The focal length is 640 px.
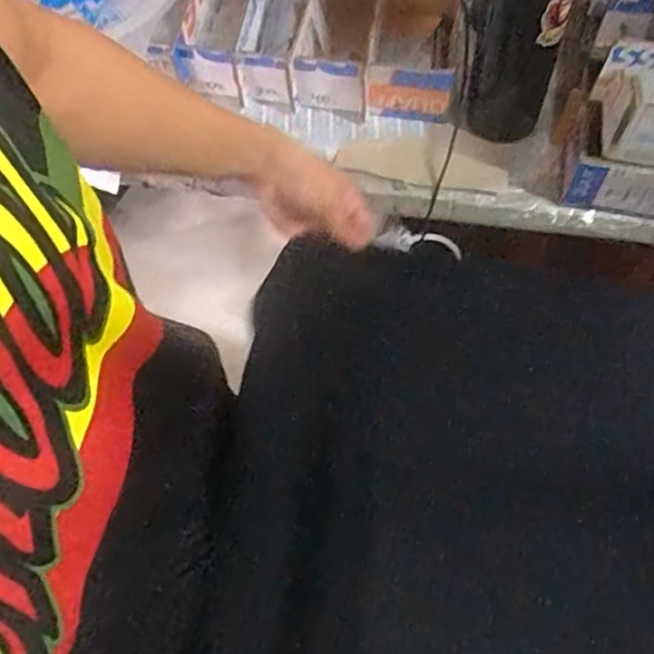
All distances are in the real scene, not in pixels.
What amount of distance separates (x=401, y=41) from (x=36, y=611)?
2.279ft

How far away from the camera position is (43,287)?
23.1 cm

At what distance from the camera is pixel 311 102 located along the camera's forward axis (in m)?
0.70

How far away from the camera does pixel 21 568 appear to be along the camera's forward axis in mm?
240

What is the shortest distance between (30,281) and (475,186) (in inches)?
20.33

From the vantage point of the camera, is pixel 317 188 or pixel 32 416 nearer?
pixel 32 416

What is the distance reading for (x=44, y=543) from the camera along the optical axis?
0.25m

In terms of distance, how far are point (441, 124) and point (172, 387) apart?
38.8cm

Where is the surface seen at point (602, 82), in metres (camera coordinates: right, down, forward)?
(0.250, -0.221, 0.558)

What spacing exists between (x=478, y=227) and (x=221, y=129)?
328mm

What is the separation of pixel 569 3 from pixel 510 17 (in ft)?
0.27

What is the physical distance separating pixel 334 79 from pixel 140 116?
0.27 meters

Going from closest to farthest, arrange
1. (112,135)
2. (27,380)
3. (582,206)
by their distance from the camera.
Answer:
(27,380)
(112,135)
(582,206)

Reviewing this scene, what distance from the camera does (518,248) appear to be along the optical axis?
2.360 ft

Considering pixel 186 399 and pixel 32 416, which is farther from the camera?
pixel 186 399

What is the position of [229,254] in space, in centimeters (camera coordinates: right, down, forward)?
(-16.5, -12.5, 111.5)

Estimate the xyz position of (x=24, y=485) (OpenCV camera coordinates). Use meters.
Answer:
(-0.106, 0.055, 0.238)

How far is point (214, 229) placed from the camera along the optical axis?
1115 mm

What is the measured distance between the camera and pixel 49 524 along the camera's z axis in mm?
252

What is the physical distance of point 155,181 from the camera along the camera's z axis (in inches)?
28.32

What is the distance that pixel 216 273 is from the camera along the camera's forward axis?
3.692ft

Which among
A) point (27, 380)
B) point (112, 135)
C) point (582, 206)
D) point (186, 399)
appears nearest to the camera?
point (27, 380)

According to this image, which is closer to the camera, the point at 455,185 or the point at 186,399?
the point at 186,399
